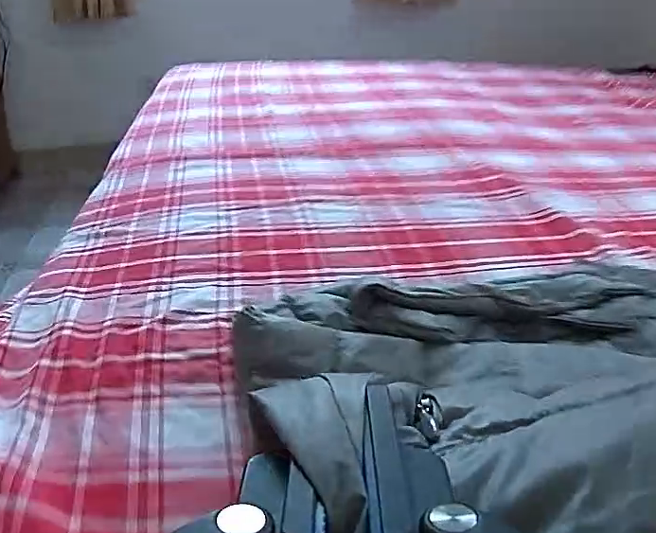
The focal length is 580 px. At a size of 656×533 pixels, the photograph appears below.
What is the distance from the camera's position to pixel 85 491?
366mm

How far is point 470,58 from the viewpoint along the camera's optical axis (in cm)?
238.6

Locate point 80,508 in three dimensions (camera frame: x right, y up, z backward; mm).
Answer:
(-171, -168, -353)

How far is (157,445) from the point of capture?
0.41 metres

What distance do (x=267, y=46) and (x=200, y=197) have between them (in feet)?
5.62

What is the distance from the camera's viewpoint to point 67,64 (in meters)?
2.19

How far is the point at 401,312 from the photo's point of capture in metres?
0.49

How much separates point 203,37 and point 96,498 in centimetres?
220.3

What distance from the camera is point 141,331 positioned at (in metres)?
0.53

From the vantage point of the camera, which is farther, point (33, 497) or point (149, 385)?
point (149, 385)

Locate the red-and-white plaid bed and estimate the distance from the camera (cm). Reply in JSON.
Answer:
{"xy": [426, 169], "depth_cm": 89.5}

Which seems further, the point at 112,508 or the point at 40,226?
the point at 40,226

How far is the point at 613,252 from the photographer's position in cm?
68.2

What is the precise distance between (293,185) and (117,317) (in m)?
0.37

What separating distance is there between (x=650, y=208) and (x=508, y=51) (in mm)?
1824

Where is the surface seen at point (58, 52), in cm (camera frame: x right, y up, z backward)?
(-114.4, 89.5, -216.0)

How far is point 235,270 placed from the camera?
24.80 inches

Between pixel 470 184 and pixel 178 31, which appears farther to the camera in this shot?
pixel 178 31
